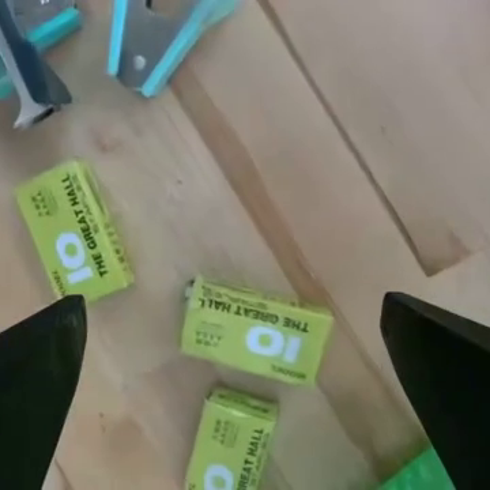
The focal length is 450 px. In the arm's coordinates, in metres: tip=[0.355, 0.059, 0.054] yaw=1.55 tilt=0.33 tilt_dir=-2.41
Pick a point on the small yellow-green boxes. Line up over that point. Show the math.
Small yellow-green boxes: at (259, 331)
Going straight down, the gripper lands at: (270, 272)
Offset right in the image ≈ -0.003 m
Offset up in the image ≈ -0.019 m
Image right, in the arm's axes = (cos(yaw), sin(yaw)) = (cos(1.55), sin(1.55)) = (0.021, 1.000)
Image up, in the arm's axes = (-sin(yaw), cos(yaw)) = (-1.000, 0.021)
Move = offset right * image right + offset up * image up = -0.003 * (0.021, 1.000) + (-0.019) * (-1.000, 0.021) = (0.019, -0.003) m
Goal = tip + move = (0.355, 0.059) + (0.019, -0.003) = (0.374, 0.056) m
Length of the move = sqrt(0.019^2 + (-0.003)^2) = 0.019 m
Already lined up (within 0.02 m)? 0.019 < 0.02, so yes
